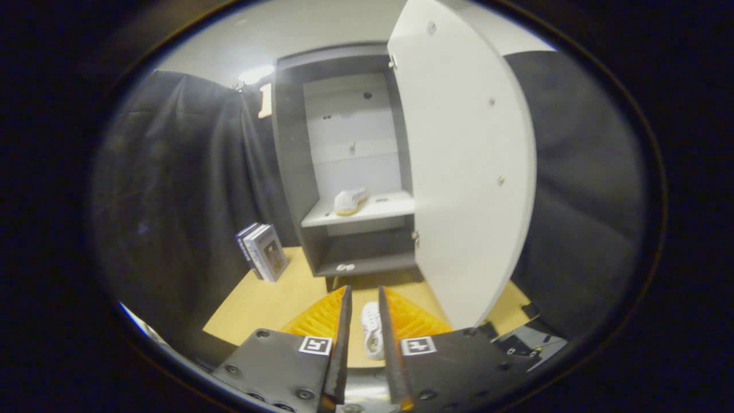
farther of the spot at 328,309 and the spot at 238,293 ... the spot at 238,293
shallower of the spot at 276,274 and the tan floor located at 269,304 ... the tan floor located at 269,304
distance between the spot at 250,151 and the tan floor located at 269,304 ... 35.6in
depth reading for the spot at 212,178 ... 25.5in
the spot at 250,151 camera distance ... 33.6in
